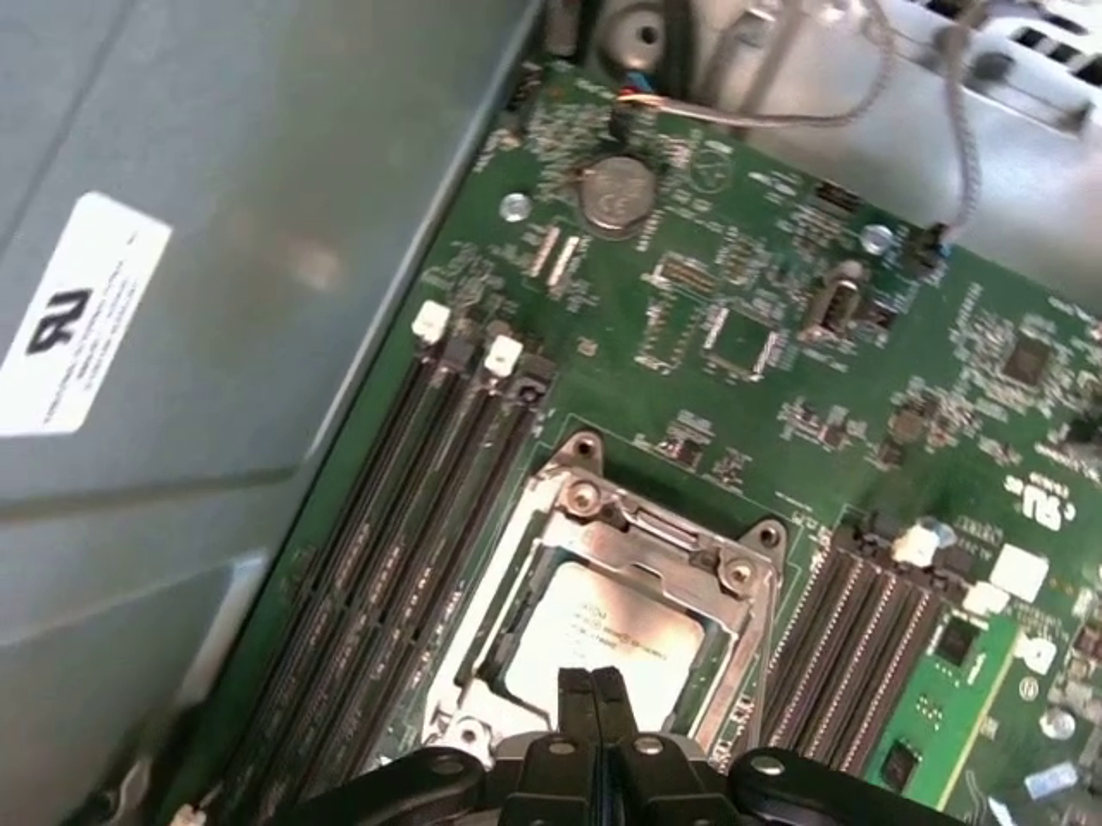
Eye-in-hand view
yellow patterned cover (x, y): not found
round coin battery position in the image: (615,193)
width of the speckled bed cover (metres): can't see any speckled bed cover
